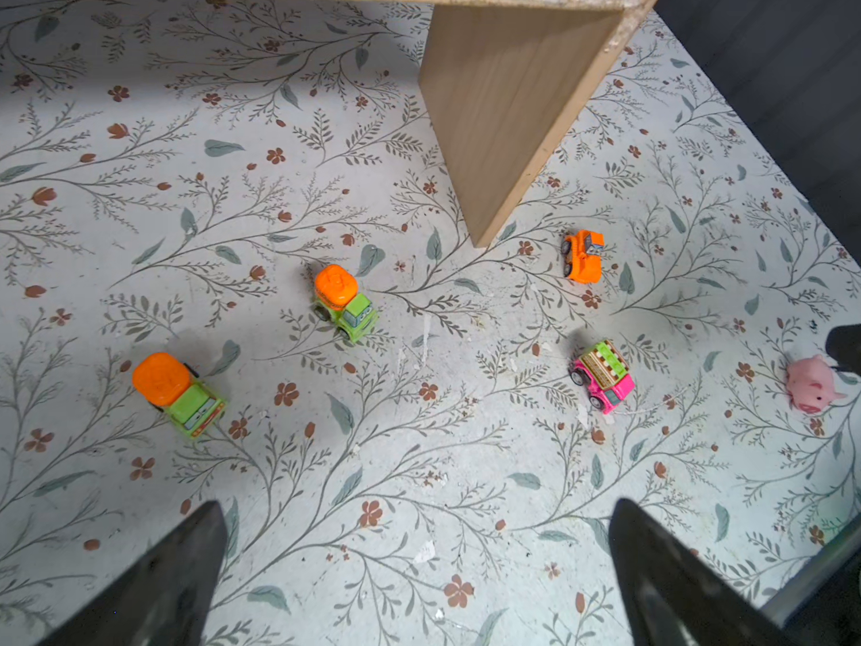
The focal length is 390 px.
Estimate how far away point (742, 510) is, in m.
0.317
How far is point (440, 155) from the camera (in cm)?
39.0
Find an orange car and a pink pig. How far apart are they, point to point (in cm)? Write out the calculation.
Orange car: pixel (583, 247), depth ≈ 35.4 cm
Pink pig: pixel (813, 393), depth ≈ 35.1 cm
Difference in the image plane ≈ 24.2 cm
Depth difference = 35.4 - 35.1 = 0.3 cm
Straight-line distance = √(difference in the image plane² + depth difference²) = √(24.2² + 0.3²) = 24.2 cm
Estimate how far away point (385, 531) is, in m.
0.258
